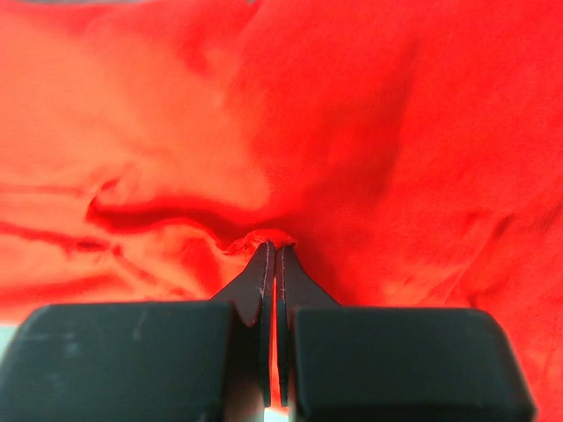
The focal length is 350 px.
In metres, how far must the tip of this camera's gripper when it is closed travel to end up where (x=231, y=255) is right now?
0.032

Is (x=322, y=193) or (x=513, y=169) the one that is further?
(x=322, y=193)

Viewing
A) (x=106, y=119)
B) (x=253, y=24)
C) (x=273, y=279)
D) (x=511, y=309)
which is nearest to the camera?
(x=273, y=279)

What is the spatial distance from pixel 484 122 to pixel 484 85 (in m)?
0.012

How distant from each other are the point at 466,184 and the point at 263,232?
8.7cm

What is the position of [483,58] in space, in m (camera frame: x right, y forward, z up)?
(0.064, 0.108, 0.048)

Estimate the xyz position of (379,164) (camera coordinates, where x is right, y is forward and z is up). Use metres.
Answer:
(0.038, 0.136, 0.018)

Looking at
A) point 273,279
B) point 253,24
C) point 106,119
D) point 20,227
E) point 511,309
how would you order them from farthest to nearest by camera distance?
point 20,227 > point 106,119 > point 511,309 > point 253,24 > point 273,279

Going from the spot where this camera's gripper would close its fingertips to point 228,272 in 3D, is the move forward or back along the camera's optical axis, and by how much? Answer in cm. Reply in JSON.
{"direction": "forward", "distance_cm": 2.9}

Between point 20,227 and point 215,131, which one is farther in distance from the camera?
point 20,227

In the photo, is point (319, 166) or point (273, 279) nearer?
point (273, 279)

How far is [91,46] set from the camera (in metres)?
0.149

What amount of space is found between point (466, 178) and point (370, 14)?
0.222ft

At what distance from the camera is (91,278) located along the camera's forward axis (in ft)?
0.759

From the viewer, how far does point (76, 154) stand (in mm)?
188

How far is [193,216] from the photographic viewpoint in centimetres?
17.6

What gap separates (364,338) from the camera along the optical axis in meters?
0.033

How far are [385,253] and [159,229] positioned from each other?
115mm

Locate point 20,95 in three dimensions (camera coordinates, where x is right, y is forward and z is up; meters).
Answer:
(-0.140, 0.181, 0.061)

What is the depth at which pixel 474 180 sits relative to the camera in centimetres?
12.7

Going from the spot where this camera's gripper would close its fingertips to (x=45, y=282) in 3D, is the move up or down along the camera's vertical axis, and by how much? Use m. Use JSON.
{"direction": "down", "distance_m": 0.035}

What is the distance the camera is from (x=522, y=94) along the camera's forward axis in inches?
4.28

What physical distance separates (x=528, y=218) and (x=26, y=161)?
26.0cm

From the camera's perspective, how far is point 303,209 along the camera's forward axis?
15.1 cm

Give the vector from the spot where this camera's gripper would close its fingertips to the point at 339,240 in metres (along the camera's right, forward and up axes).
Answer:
(0.028, 0.004, 0.005)

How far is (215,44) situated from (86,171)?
111 millimetres

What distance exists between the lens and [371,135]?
132 millimetres
